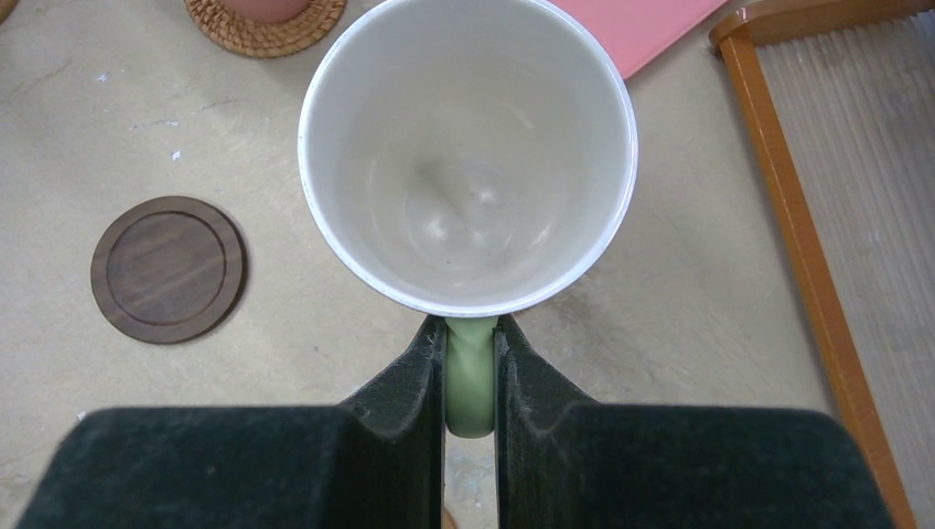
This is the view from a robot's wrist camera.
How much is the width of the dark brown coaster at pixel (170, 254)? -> 9.1 cm
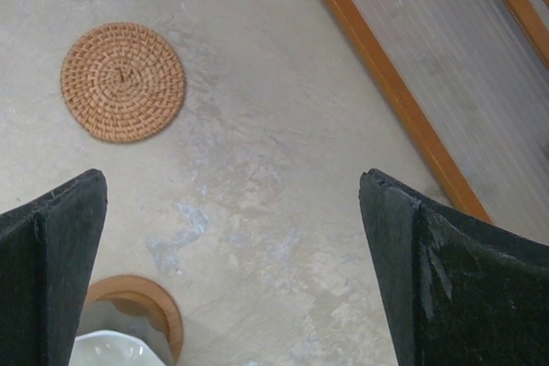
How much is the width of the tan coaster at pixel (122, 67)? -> 9.6 cm
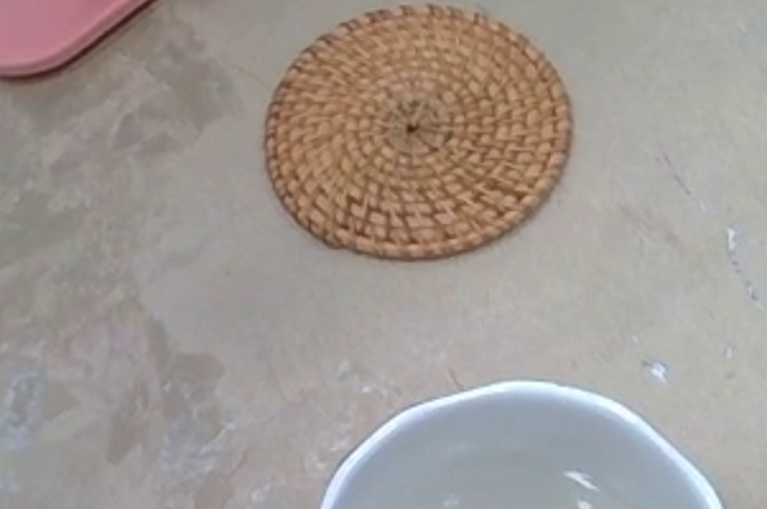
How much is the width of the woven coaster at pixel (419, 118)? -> 10.7 cm
